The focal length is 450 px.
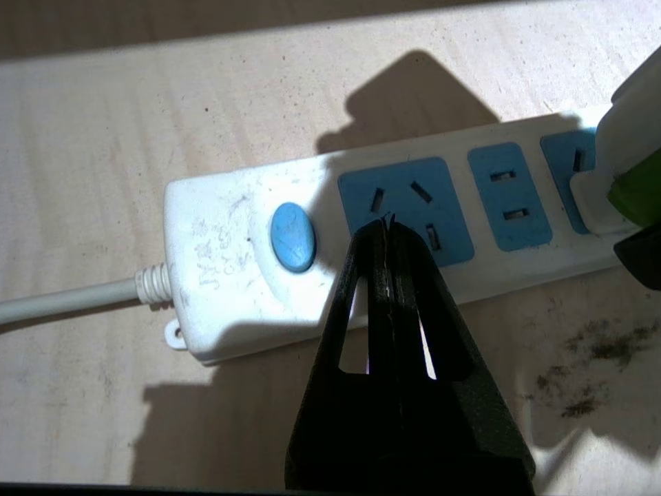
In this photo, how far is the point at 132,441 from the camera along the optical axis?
5.88 inches

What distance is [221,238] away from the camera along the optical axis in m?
0.139

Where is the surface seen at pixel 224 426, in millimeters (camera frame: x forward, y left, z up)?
(151, 36, -61)

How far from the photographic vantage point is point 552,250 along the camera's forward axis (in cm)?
13.9

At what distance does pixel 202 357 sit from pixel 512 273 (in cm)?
10.1

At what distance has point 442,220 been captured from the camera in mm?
139

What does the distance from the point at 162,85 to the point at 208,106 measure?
0.022 meters

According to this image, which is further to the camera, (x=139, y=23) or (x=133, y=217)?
(x=139, y=23)

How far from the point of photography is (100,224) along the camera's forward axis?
0.553 feet

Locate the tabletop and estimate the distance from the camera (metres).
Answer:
[43,138], 0.178 metres

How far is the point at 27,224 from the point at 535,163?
182 millimetres

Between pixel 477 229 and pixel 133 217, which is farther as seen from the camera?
pixel 133 217

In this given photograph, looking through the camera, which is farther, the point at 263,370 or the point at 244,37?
the point at 244,37

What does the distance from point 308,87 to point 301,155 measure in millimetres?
33

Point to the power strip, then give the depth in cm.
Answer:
(235, 254), 13.9 cm

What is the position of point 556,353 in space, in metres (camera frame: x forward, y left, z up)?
(0.158, -0.083, -0.038)

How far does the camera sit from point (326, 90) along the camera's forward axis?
19.1 cm

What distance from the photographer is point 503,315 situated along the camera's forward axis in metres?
0.160

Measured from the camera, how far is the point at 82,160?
17.6 centimetres
